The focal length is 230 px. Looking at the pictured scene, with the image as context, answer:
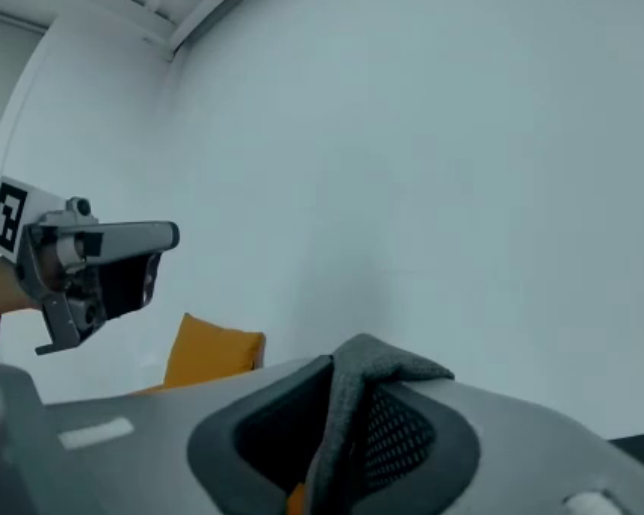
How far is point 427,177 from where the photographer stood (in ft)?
1.424

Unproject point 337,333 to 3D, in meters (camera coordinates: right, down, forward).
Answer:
(0.037, 0.182, 0.535)

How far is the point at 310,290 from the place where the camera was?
0.584 meters

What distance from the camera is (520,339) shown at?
1.056 ft

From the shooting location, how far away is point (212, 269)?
835 millimetres

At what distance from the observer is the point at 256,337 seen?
64.9 centimetres

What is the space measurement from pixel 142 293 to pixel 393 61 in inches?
28.47

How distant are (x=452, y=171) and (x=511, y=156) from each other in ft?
0.407

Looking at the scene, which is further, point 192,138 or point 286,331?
point 192,138

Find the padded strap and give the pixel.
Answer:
[328, 464]

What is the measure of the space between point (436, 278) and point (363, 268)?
0.525 feet

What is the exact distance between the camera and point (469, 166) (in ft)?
1.264

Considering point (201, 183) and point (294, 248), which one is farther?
point (201, 183)

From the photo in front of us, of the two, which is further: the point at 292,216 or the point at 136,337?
the point at 136,337

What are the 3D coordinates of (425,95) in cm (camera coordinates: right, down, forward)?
(23.6, -37.9, 43.3)

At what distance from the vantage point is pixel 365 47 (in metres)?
0.523

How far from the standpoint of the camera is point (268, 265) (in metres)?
0.673

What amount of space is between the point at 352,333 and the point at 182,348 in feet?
1.996
